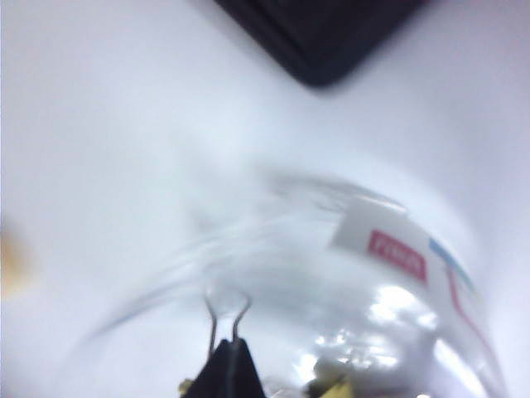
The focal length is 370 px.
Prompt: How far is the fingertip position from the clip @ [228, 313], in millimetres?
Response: Approximately 55 mm.

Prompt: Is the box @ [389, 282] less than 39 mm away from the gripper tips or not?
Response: No

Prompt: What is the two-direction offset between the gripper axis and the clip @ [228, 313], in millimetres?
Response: 8 mm left and 32 mm down.

